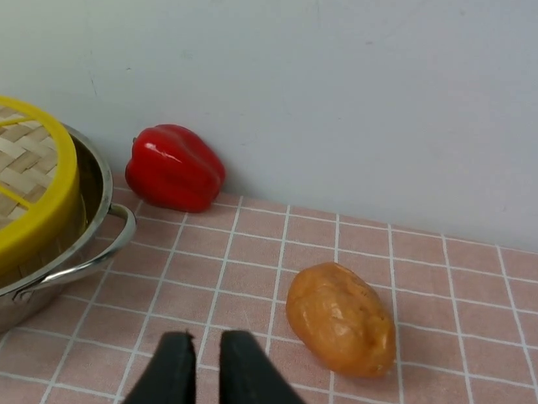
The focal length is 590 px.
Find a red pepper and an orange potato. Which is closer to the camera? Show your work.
Red pepper: pixel (174, 168), depth ≈ 53.2 cm
Orange potato: pixel (340, 318), depth ≈ 39.4 cm
Depths: 39.4 < 53.2
Closer: orange potato
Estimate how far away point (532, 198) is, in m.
0.526
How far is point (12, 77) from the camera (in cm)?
58.5
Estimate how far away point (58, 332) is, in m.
0.444
